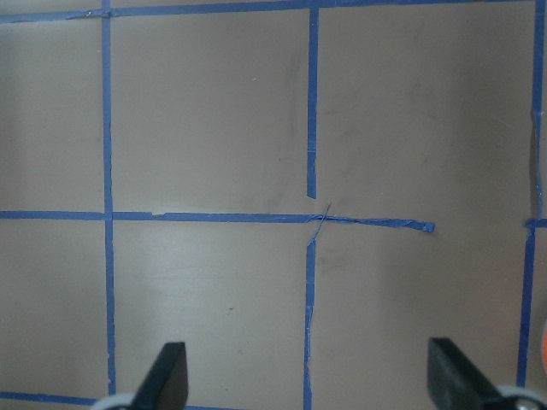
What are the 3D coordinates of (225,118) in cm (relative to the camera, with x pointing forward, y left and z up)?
(45.5, 5.7, 10.1)

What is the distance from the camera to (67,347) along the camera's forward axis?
49.8 cm

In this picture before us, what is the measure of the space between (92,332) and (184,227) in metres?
0.180

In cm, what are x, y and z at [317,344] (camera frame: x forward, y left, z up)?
(46.2, -5.0, -16.1)

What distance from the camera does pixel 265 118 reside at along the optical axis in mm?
450

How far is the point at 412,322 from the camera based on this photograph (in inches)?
17.64

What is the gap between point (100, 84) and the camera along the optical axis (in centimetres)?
46.9

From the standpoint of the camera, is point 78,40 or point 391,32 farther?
point 78,40

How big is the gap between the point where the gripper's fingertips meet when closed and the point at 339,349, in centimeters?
32.4

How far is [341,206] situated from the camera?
1.469 ft

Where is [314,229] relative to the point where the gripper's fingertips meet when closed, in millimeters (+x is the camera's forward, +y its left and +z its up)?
(293, -34, 31)

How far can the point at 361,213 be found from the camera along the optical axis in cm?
44.6

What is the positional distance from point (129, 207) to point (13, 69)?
0.727 feet

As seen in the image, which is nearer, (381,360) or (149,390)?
(149,390)

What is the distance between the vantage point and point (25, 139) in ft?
1.590

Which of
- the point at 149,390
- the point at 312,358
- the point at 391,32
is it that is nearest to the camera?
the point at 149,390

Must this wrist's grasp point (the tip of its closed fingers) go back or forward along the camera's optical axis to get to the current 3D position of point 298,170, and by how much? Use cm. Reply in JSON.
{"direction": "forward", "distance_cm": 29.0}

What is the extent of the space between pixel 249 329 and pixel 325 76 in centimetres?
30.3

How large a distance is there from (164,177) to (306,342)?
0.837ft

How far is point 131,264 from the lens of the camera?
48.1 centimetres

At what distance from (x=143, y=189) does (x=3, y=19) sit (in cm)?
26.8

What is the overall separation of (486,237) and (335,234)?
6.43 inches

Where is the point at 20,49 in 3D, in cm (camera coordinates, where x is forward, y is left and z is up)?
(47.7, 30.8, 18.9)

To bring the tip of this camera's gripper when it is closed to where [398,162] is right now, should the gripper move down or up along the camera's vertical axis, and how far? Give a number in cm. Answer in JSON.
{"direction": "up", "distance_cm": 10.6}

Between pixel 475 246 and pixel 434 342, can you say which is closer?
pixel 434 342

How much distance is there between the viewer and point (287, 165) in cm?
45.1

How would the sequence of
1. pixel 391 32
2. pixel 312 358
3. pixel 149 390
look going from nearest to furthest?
pixel 149 390 → pixel 391 32 → pixel 312 358
